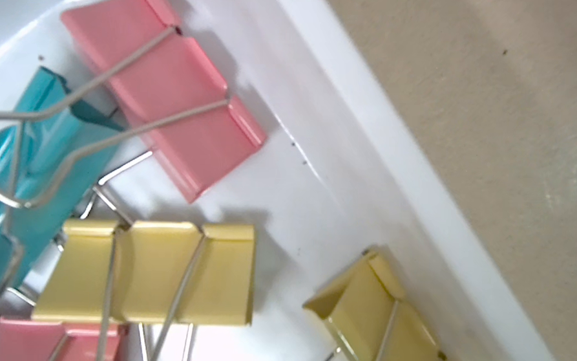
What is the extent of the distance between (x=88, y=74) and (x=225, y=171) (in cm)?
4.8

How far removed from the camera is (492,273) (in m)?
0.06

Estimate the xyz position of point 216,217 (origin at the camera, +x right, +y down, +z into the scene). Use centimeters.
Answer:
(-2.0, 1.0, 13.1)

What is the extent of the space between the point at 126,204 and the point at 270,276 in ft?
0.15

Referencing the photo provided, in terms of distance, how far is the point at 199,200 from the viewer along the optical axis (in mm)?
131

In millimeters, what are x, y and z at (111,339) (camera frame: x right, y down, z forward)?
(-49, 41, 129)

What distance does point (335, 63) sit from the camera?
62 millimetres

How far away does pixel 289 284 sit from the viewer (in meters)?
0.13

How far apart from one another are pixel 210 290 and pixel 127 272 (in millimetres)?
22

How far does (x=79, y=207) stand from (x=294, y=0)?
95 mm

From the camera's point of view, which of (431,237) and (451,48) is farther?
(451,48)

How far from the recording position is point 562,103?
0.406ft

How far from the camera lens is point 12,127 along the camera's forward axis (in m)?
0.12

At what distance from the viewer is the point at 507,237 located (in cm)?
12.9

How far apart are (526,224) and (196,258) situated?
0.321 ft

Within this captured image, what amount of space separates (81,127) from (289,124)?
5.4 cm

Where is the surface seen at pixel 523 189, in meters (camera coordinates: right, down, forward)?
(0.072, 0.003, 0.127)

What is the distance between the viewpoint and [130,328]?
136 millimetres

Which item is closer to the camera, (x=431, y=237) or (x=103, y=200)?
(x=431, y=237)

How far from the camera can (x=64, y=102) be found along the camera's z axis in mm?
115
